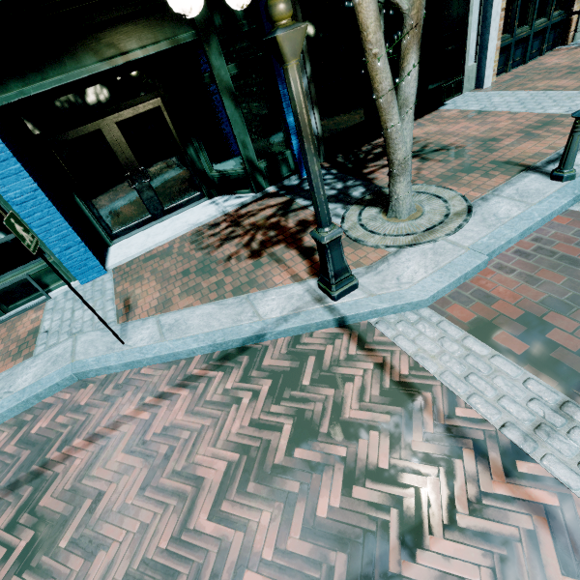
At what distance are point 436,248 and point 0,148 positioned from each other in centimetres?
630

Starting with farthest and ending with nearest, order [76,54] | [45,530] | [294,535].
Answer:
[76,54], [45,530], [294,535]

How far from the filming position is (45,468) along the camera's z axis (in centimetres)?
323

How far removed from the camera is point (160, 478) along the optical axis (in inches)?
112

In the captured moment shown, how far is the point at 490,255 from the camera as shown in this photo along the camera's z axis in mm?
3744

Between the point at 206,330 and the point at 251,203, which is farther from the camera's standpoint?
the point at 251,203

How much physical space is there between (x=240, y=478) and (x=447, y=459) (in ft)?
5.49

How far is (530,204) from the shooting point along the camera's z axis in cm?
417

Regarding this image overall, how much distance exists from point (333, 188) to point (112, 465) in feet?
17.9

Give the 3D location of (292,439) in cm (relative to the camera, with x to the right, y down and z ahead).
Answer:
(2, 134, 281)

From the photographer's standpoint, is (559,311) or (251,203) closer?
(559,311)

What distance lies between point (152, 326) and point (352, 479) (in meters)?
3.20

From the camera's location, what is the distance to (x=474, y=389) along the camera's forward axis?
273cm

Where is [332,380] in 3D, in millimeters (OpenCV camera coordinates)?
(420, 904, 3148)

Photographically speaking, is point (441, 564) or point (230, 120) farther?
point (230, 120)

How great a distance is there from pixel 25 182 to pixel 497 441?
6.75 meters

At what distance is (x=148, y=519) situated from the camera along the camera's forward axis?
8.59 feet

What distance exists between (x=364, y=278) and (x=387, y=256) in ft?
1.65

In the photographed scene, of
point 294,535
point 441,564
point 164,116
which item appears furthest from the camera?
point 164,116

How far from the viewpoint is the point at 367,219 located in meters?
4.90

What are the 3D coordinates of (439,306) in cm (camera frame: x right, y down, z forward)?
(165, 18, 347)

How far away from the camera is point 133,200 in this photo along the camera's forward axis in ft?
21.7

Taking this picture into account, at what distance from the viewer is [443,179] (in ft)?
17.4
